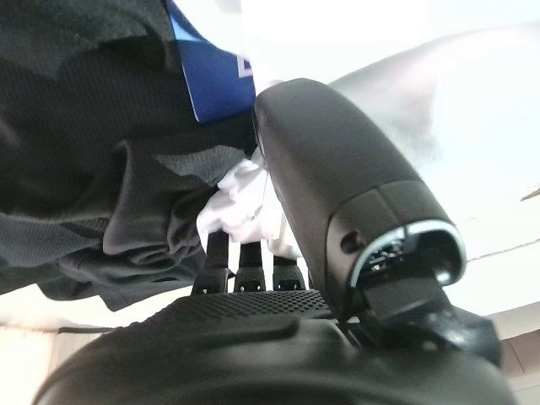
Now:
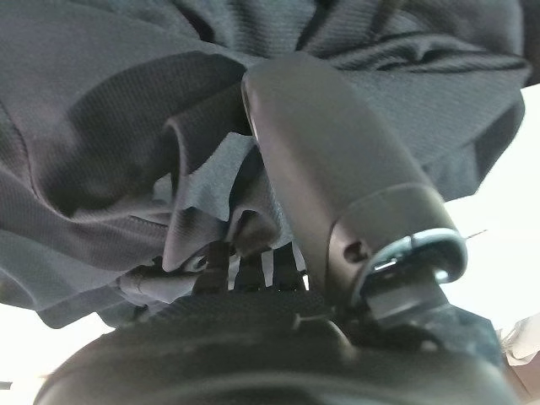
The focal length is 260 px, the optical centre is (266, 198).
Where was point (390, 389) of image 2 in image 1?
on the gripper
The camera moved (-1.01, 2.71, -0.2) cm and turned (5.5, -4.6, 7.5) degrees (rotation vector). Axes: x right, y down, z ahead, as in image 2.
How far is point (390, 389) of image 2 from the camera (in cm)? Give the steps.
In image 1: it moves with the camera, so can't triangulate
Depth by eye ≈ 4.3 cm
